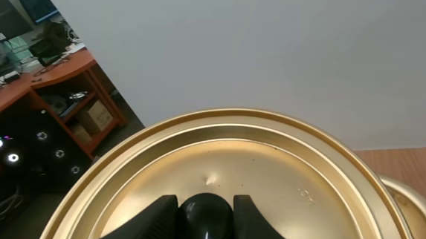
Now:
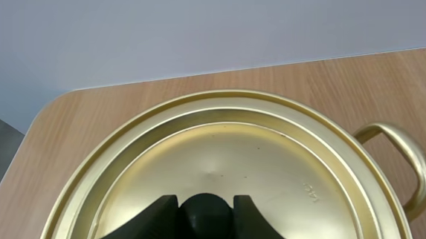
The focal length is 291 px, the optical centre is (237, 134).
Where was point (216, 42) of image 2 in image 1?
[334, 132]
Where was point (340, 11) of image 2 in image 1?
[424, 117]
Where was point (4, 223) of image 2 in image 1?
hidden
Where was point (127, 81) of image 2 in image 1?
hidden
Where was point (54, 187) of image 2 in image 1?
hidden
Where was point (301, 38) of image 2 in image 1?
[395, 133]
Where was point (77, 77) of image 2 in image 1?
hidden
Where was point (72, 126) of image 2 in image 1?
hidden
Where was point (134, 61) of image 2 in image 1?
hidden
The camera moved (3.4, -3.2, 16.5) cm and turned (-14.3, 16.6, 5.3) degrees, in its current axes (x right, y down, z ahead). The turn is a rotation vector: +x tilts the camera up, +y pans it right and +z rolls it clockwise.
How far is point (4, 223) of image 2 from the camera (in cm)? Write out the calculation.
Match in image 1: hidden, so can't triangulate
Estimated depth ≈ 27.7 cm
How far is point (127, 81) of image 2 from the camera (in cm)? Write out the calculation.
Match in image 1: hidden, so can't triangulate
Estimated depth ≈ 34.7 cm
